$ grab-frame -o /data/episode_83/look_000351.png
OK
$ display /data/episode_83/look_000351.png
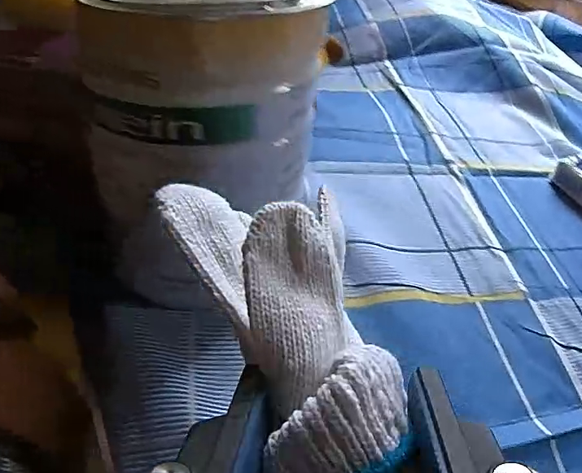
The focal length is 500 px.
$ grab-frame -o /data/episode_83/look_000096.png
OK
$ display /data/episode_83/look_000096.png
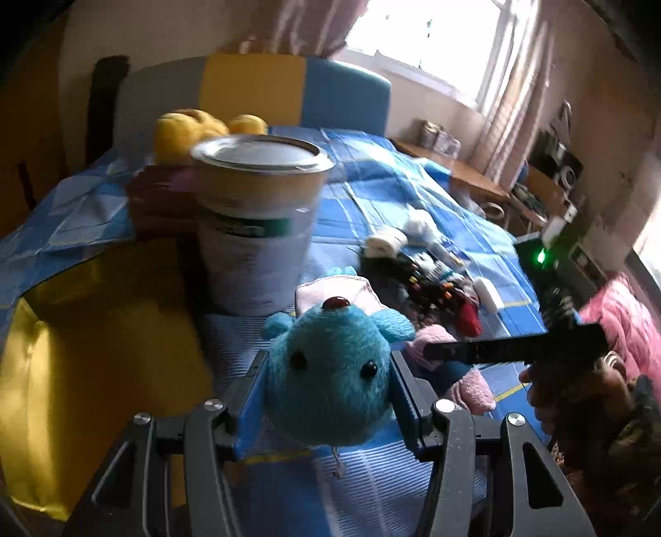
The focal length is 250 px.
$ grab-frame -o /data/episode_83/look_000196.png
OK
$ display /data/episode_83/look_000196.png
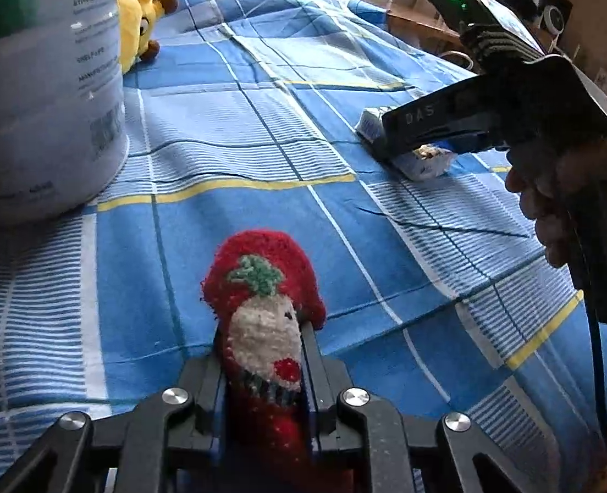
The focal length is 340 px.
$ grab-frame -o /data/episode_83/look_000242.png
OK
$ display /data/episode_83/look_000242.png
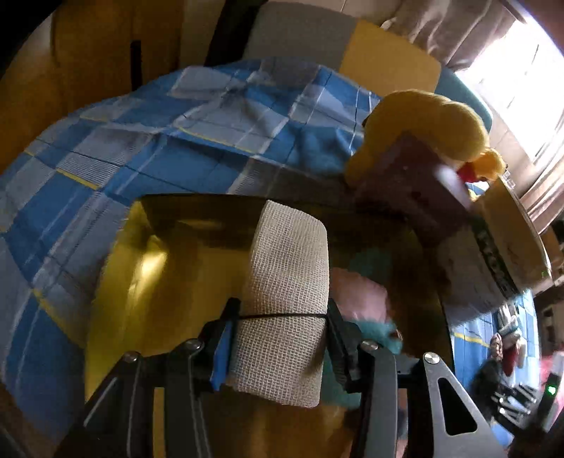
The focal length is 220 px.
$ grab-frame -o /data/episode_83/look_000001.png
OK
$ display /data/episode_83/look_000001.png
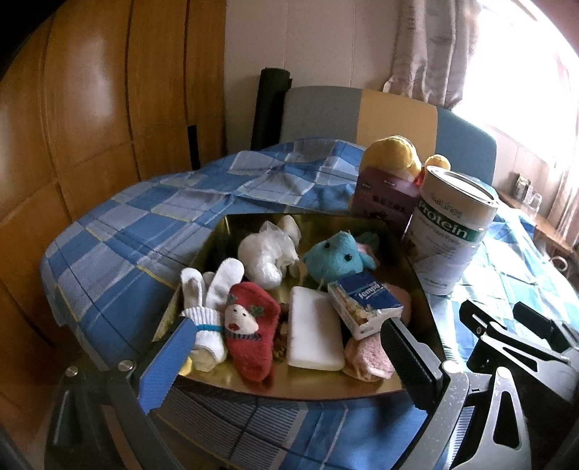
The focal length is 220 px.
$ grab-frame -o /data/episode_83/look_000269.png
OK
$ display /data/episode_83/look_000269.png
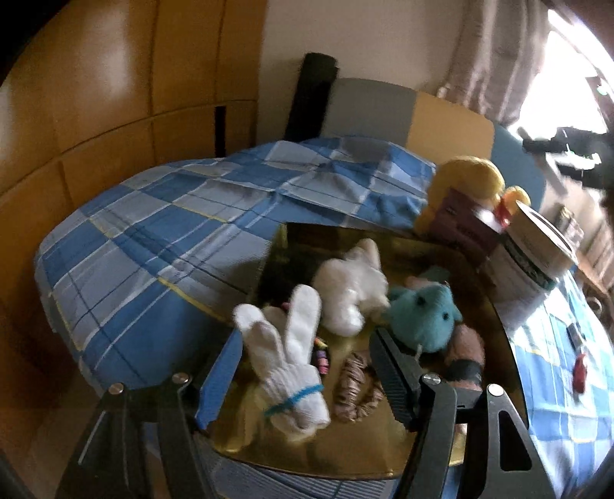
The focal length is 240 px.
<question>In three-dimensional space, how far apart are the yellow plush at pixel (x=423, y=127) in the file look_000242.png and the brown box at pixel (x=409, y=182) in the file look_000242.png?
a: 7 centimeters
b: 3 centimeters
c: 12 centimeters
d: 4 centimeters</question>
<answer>a</answer>
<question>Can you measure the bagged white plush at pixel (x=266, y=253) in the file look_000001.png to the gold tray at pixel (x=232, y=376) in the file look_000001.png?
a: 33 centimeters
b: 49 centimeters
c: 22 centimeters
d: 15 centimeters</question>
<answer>d</answer>
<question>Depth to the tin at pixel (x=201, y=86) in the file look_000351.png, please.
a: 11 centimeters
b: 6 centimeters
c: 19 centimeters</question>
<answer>c</answer>
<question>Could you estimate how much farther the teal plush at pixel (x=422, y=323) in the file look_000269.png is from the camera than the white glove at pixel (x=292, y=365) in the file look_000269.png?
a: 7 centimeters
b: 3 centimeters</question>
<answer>b</answer>
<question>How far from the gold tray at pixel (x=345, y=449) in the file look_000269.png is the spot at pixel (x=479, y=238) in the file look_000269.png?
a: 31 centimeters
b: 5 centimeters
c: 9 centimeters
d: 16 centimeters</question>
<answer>a</answer>
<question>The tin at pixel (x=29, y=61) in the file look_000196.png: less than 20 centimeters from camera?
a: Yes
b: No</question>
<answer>a</answer>
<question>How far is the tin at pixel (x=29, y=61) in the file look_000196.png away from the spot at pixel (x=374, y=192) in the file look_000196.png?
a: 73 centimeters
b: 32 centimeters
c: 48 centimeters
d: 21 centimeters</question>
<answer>d</answer>
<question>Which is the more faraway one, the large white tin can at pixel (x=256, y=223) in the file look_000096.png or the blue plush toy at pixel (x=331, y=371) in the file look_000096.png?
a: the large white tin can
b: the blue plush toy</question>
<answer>a</answer>
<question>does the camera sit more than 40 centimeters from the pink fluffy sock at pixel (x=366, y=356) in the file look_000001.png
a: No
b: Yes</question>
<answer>a</answer>
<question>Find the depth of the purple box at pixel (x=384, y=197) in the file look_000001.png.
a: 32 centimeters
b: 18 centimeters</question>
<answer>a</answer>
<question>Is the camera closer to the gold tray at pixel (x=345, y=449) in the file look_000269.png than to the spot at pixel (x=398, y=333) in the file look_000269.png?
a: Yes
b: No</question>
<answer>a</answer>
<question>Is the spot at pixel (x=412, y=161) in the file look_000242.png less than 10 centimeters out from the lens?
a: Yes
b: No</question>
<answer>b</answer>
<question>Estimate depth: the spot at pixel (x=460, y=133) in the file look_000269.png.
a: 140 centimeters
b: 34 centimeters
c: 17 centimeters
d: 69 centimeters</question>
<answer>d</answer>
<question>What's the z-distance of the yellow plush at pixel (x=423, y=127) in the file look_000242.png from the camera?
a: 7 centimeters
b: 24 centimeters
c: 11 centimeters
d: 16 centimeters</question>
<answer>d</answer>
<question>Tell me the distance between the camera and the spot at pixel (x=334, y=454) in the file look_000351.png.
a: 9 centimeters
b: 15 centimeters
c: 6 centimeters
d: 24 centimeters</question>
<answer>a</answer>
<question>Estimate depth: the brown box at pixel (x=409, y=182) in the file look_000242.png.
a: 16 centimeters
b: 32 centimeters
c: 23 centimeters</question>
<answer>a</answer>
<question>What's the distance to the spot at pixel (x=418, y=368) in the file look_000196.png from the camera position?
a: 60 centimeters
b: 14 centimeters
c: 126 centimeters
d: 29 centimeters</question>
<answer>b</answer>
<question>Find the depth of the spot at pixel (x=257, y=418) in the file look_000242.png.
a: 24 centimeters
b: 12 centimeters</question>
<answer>b</answer>
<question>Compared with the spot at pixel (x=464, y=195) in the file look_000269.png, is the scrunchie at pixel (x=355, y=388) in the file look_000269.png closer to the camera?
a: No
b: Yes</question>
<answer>b</answer>
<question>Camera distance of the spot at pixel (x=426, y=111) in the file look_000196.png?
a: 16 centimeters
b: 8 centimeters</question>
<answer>a</answer>
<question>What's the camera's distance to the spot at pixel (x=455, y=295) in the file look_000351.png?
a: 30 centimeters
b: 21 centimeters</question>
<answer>a</answer>
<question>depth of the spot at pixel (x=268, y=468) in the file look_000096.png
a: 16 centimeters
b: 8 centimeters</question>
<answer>a</answer>
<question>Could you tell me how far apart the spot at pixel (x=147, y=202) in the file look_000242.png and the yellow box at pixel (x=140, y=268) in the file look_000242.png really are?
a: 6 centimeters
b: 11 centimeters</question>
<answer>a</answer>
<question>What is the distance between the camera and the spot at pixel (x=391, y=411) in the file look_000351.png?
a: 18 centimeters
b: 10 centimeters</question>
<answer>b</answer>
